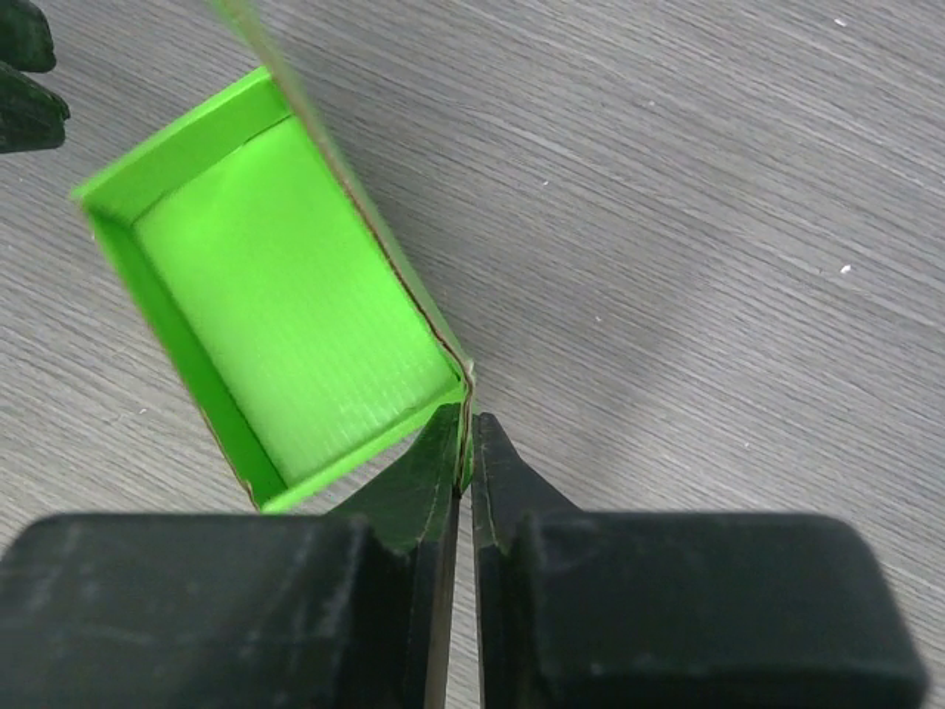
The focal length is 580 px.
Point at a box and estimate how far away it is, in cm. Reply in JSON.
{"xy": [306, 355], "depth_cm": 20.8}
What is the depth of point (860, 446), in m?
0.206
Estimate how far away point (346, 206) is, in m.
0.209
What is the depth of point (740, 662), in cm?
2.9
